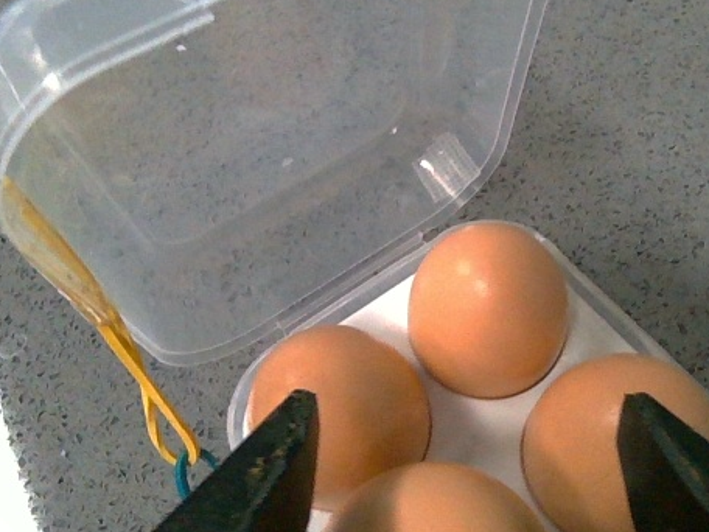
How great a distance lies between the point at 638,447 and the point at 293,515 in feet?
0.17

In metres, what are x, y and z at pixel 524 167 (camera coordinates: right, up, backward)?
(0.066, 0.038, -0.235)

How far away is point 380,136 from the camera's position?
24.6 cm

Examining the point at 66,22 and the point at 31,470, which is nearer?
the point at 66,22

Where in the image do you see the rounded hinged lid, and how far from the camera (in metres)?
(269, 123), 0.251 metres

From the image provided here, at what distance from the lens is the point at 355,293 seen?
0.17 m

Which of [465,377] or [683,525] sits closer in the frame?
[683,525]

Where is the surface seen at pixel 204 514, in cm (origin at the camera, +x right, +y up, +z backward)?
(-1.7, -2.8, -7.1)

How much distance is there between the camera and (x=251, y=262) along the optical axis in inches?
8.94

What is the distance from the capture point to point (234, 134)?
25.0 cm

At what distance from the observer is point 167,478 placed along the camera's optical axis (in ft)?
0.62

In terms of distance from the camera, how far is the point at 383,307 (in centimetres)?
17.1

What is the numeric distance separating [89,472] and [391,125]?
0.16m

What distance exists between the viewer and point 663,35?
0.870 ft

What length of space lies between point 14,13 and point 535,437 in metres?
0.12

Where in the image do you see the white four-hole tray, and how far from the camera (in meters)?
[473, 437], 0.150 meters

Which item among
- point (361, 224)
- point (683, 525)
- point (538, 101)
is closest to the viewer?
point (683, 525)

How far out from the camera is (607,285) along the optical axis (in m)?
0.20

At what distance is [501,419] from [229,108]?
0.549 feet
